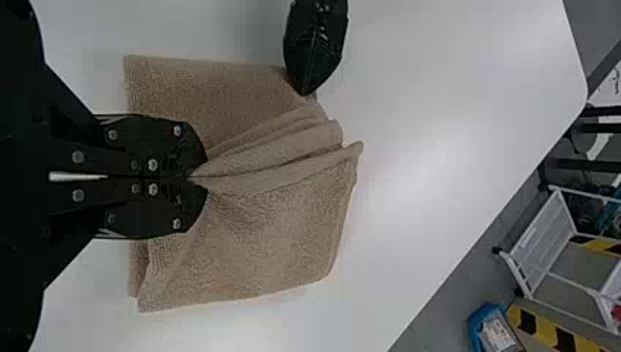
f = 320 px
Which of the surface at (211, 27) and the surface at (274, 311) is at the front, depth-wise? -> the surface at (211, 27)
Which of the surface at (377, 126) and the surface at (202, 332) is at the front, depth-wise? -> the surface at (202, 332)
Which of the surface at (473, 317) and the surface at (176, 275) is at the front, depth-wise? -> the surface at (176, 275)
